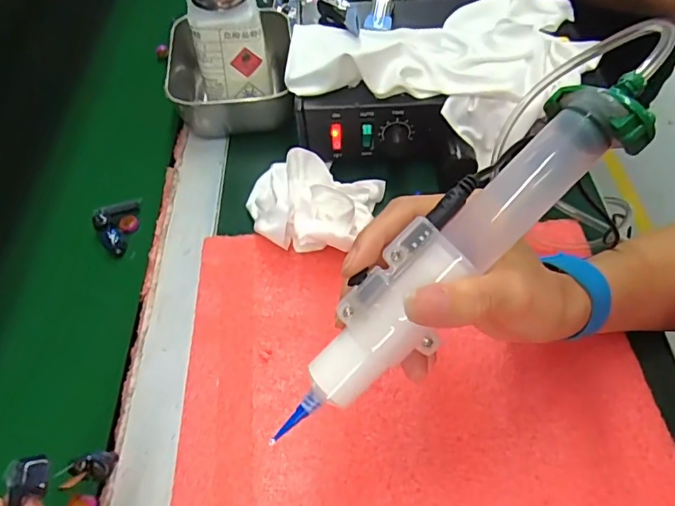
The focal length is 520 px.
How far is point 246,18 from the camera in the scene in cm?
37.2

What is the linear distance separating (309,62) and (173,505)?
315mm

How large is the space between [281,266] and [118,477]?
0.500 feet

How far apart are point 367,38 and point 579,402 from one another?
1.038 ft

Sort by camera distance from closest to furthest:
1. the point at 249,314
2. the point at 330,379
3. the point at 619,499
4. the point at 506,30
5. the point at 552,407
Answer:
the point at 330,379, the point at 619,499, the point at 552,407, the point at 249,314, the point at 506,30

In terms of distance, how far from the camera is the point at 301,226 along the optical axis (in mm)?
333

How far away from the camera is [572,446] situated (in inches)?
10.88

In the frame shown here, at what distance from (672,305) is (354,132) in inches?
9.56

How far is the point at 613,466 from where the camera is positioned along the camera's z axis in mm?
270

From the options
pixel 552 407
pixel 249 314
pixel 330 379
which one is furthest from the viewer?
pixel 249 314

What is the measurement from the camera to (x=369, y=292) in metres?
0.213

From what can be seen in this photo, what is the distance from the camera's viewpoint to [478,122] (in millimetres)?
374

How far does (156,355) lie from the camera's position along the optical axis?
0.330 m

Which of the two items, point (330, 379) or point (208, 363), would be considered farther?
point (208, 363)

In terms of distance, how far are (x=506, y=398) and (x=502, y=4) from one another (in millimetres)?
327

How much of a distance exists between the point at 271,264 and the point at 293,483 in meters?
0.142

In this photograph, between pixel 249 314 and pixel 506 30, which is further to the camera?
pixel 506 30

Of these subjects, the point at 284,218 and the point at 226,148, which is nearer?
the point at 284,218

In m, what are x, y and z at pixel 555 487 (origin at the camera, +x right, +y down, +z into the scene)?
(0.114, 0.122, 0.265)

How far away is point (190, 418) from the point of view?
0.967 ft

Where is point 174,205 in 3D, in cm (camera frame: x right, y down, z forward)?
(-12.3, -3.6, 40.5)

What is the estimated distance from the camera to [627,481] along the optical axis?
265 millimetres

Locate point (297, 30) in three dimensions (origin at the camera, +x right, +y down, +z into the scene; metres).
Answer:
(-0.032, -0.184, 0.433)
